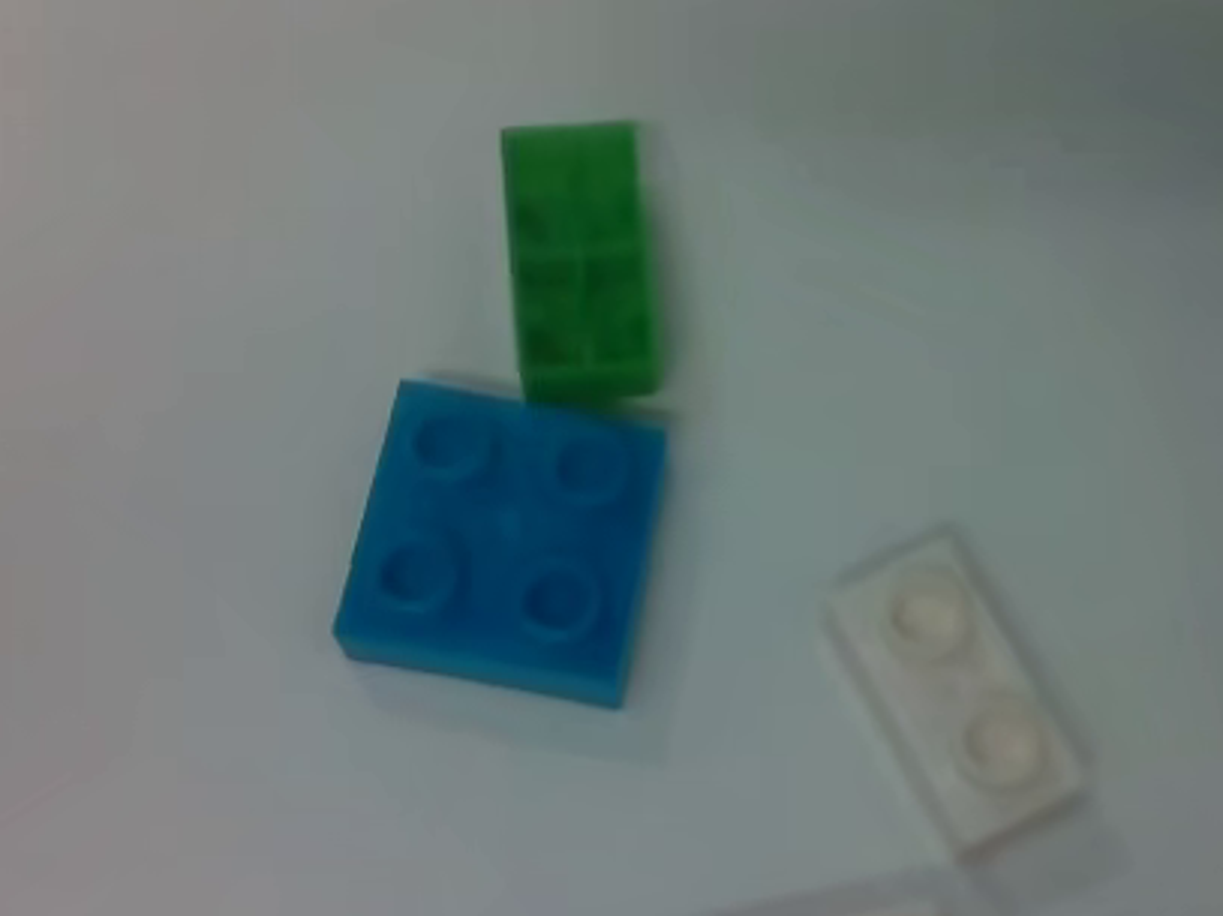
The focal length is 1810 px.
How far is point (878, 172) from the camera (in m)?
0.224
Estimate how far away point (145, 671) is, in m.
0.198
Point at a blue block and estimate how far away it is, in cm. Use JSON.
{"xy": [503, 539], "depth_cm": 19.5}
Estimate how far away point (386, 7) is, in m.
0.228
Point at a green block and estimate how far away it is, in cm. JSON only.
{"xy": [578, 214], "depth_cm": 20.8}
